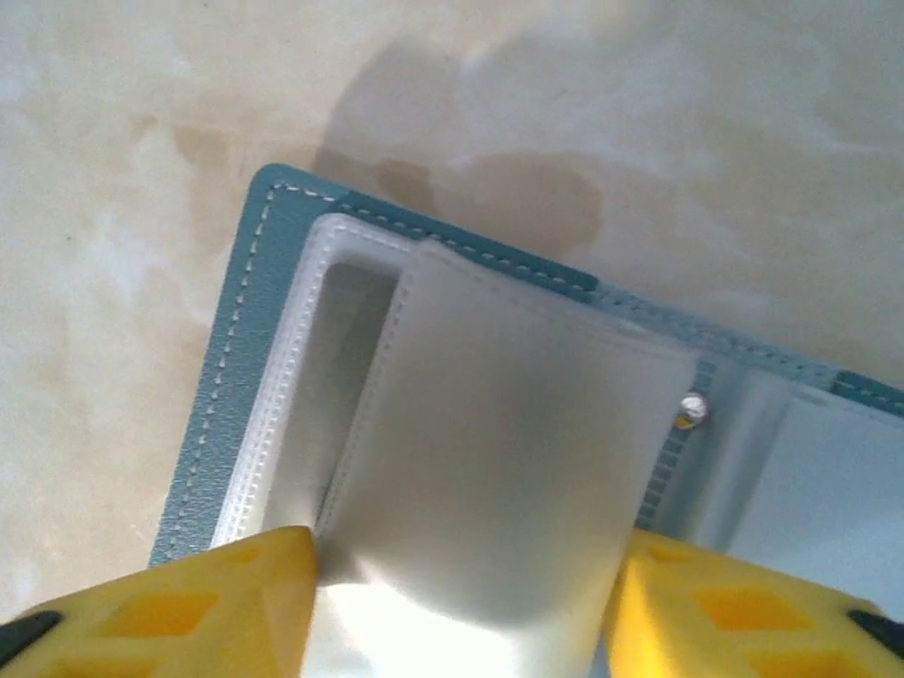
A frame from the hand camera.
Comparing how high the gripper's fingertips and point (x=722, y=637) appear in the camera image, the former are higher.
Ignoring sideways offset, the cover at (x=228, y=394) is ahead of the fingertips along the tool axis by 1.8 cm.
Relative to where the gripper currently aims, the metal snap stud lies 4.1 cm right and 2.0 cm up.
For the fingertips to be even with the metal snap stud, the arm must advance 1.2 cm.
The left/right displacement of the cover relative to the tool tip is 4.1 cm left.
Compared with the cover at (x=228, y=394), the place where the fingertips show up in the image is lower.
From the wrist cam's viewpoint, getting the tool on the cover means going up.
